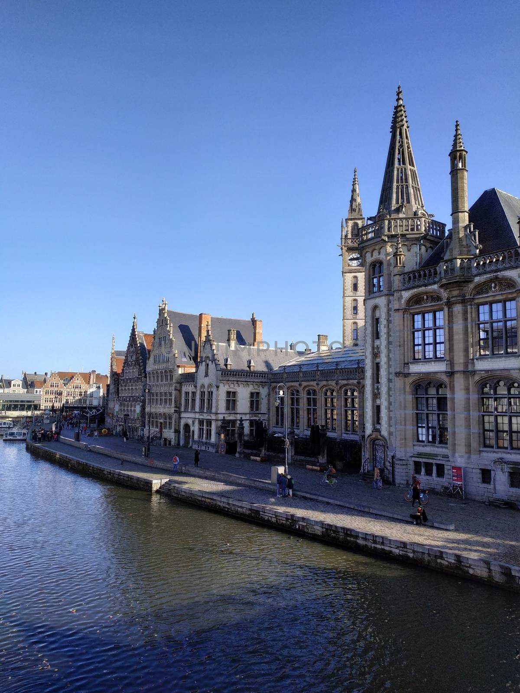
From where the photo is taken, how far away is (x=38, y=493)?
31.6m

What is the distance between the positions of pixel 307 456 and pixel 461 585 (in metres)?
24.0

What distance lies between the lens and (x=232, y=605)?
14414 mm

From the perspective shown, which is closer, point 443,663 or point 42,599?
point 443,663

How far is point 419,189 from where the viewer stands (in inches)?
1314

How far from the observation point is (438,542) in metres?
17.2

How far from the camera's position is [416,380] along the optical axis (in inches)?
1114

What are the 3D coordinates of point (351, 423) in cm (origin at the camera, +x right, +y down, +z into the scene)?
(767, 643, 3950)

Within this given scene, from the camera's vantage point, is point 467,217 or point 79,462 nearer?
point 467,217

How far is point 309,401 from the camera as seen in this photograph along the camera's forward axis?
4416 cm

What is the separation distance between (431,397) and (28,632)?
22576 millimetres

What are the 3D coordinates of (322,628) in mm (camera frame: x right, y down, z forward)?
(1715, 7773, 13023)

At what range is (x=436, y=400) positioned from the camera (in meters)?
27.5

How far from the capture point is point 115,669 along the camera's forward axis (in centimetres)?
1120

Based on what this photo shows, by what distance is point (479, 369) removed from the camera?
25109mm

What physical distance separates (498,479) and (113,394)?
64.3 m

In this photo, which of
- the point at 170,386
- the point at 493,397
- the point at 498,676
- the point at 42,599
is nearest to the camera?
the point at 498,676

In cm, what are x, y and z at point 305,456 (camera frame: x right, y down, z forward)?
(382, 918, 3947)

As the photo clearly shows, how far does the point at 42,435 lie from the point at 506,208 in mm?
61211

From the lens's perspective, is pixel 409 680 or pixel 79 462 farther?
pixel 79 462

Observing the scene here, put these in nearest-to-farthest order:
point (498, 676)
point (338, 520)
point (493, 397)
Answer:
point (498, 676) < point (338, 520) < point (493, 397)

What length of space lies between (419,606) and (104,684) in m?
8.95

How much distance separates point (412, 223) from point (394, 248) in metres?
1.92
